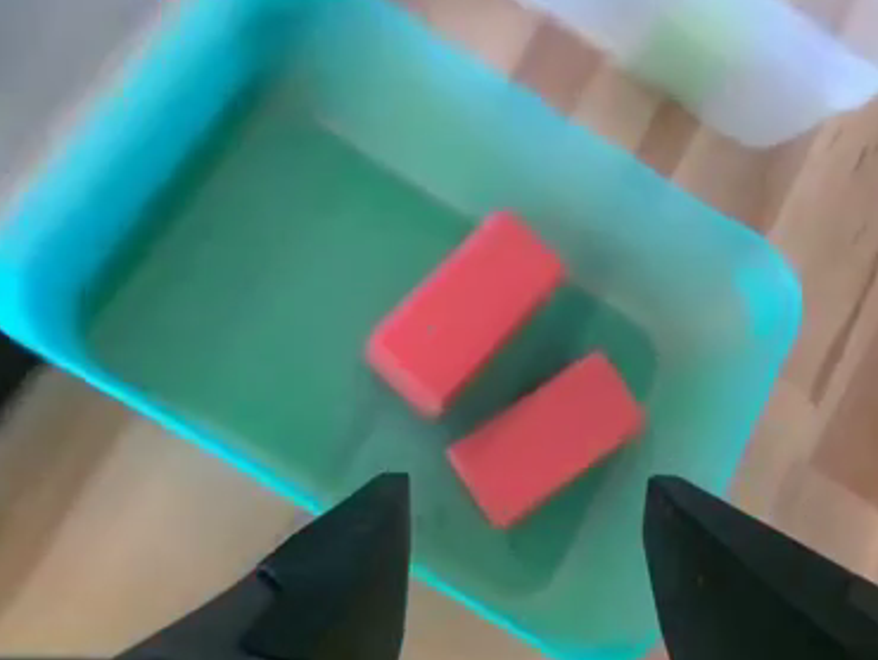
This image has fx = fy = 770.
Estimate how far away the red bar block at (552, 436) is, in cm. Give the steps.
Physical size ≈ 6.1 cm
Edges: (470, 492), (626, 387)
Apparent size = √((626 - 470)² + (492 - 387)²) = 188 px
Distance = focal length × physical size / apparent size = 770 × 6.1 / 188 = 25.0 cm
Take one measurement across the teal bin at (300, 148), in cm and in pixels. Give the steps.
Physical size ≈ 18.7 cm
Edges: (97, 106), (727, 479)
Apparent size = √((727 - 97)² + (479 - 106)²) = 732 px
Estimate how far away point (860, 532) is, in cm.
27.5
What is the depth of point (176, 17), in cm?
20.0
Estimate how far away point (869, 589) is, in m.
0.073
